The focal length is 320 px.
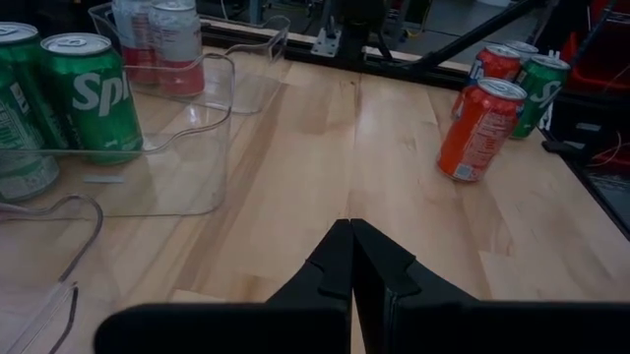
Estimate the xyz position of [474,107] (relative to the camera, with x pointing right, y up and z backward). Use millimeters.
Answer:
(180, 83, -362)

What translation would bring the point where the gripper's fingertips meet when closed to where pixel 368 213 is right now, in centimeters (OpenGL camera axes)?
(4.7, -1.8, -24.4)

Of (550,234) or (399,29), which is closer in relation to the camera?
(550,234)

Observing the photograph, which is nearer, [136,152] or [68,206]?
[68,206]

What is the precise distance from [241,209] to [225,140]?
5.21 inches

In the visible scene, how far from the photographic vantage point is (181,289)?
0.848 feet

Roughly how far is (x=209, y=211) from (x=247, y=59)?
0.42 m

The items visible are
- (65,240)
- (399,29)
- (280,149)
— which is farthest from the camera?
(399,29)

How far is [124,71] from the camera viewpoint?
31.7 centimetres

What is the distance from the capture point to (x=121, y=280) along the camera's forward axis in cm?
25.8

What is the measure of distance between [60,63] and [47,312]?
0.674ft

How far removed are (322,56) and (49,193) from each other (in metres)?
0.52

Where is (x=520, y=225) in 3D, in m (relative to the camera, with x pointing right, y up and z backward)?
(0.238, -0.053, -0.370)

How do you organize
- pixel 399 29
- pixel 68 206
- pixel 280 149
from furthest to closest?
pixel 399 29, pixel 280 149, pixel 68 206

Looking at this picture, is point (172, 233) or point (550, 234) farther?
point (550, 234)

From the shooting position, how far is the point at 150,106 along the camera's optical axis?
1.515ft

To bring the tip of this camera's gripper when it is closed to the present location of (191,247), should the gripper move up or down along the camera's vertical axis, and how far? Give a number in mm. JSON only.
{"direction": "down", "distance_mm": 43}

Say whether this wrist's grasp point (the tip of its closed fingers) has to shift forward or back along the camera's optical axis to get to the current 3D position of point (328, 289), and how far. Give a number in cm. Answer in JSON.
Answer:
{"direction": "back", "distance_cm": 4.8}

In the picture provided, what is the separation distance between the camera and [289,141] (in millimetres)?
443

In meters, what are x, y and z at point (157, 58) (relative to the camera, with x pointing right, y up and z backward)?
(-0.229, 0.175, -0.456)

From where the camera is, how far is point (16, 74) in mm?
269

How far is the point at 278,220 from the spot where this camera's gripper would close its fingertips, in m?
0.23

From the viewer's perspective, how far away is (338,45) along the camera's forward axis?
67.7cm

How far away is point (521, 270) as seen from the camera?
319mm

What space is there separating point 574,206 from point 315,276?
483mm

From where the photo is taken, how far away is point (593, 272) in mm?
329

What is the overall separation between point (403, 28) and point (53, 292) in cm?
401.6
